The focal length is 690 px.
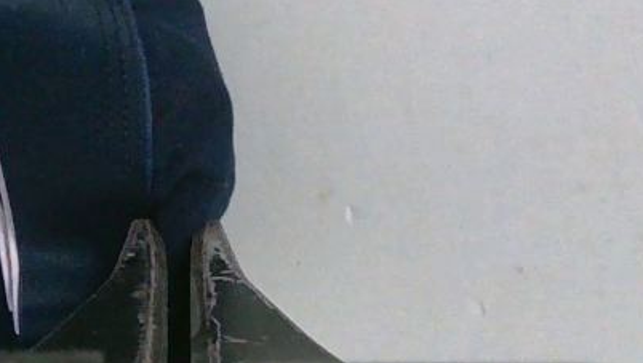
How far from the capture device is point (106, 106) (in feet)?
0.438

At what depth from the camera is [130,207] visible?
0.138 meters

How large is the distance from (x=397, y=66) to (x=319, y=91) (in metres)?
0.018

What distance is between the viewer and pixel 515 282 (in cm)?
15.8

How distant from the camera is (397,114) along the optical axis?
0.159 metres

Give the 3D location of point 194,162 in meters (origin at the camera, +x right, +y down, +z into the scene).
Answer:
(-0.027, -0.004, 0.143)

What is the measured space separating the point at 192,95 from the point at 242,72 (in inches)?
0.84

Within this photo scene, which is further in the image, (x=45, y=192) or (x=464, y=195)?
(x=464, y=195)

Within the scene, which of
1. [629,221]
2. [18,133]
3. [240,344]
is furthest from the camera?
[629,221]

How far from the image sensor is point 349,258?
16.0 centimetres

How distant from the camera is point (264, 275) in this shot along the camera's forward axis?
16.1cm

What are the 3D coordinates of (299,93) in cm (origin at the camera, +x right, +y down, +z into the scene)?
(-0.6, -2.0, 16.0)

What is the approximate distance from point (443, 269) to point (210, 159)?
0.057 m

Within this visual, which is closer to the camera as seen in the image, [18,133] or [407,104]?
[18,133]

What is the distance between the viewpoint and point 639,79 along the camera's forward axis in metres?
0.156

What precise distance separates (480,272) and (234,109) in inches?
2.57

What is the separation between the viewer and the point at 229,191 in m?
0.151

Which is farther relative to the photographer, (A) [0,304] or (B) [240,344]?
(A) [0,304]

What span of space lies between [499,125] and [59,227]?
9.7cm

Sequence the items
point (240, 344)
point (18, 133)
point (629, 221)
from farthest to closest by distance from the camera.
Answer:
point (629, 221) → point (18, 133) → point (240, 344)

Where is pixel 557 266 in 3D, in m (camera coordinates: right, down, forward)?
(0.048, 0.018, 0.157)

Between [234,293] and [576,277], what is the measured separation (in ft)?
0.282

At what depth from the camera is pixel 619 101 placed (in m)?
0.156
